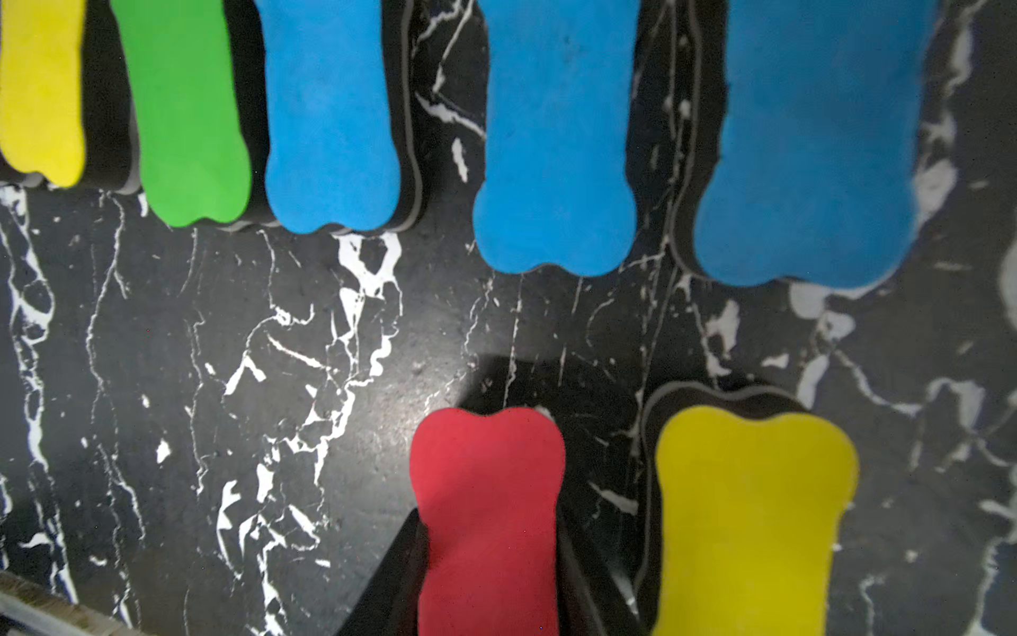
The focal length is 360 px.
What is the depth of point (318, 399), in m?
0.125
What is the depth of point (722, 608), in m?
0.083
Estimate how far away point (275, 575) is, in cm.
14.0
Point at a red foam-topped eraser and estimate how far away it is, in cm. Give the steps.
Location: (485, 465)
Edges: (422, 522), (554, 522)
Apparent size = 554 - 422 = 132 px
True size ≈ 3.0 cm
Depth = focal length · true size / apparent size = 360 · 3.0 / 132 = 8.2 cm
